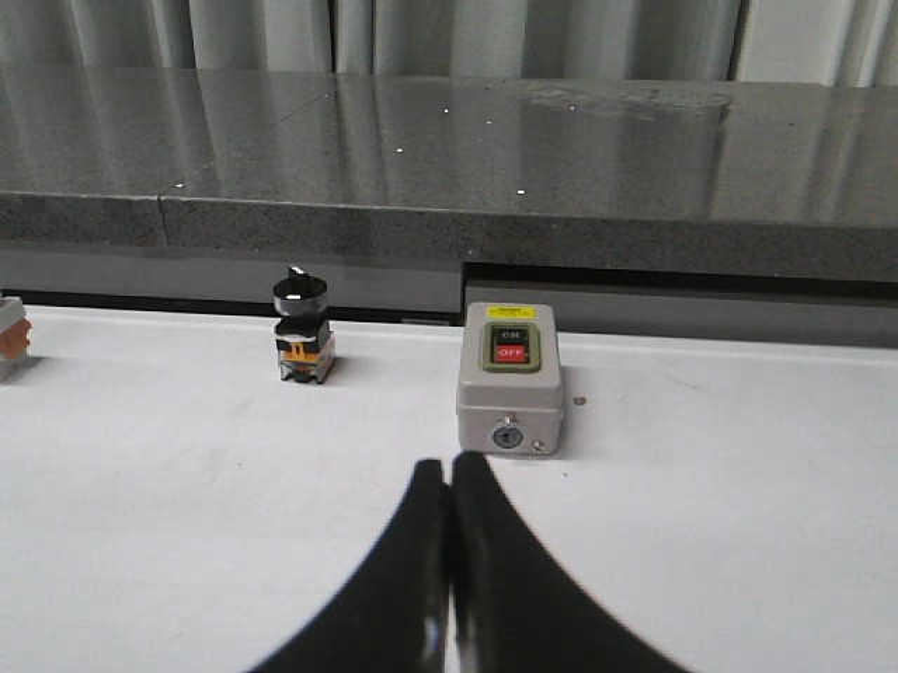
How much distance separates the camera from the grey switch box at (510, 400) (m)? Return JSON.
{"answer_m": 0.38}
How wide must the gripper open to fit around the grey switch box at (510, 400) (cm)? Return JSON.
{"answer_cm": 6}
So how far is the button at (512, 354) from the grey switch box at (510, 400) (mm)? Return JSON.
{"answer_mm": 31}
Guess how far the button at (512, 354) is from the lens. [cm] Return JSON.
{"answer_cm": 40}
